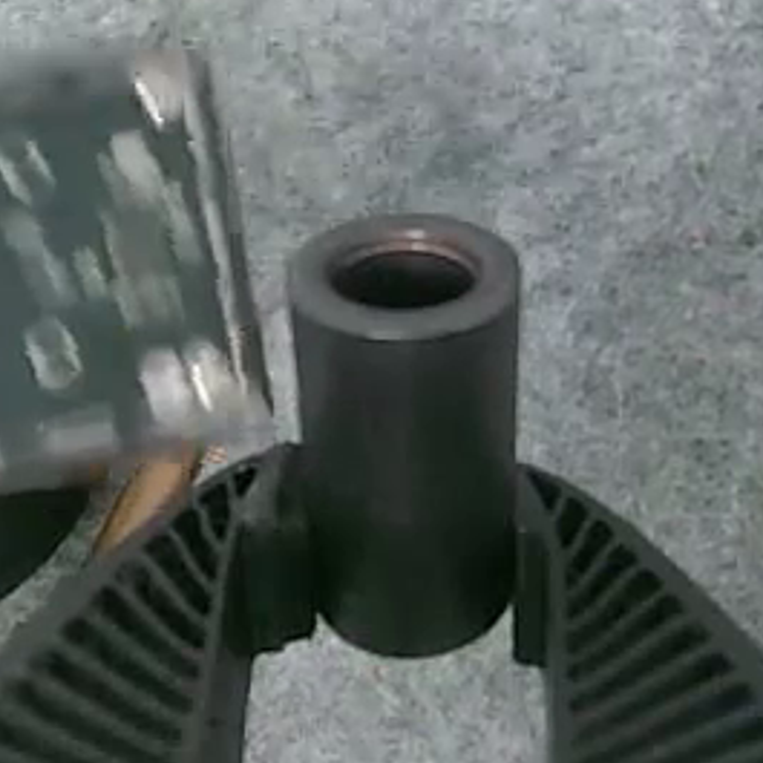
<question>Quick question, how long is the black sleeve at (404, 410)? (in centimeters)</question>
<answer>It comes to about 4.2cm.</answer>
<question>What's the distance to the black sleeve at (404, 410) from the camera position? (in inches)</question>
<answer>Roughly 4.3in.</answer>
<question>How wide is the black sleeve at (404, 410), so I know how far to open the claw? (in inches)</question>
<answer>0.8in wide.</answer>
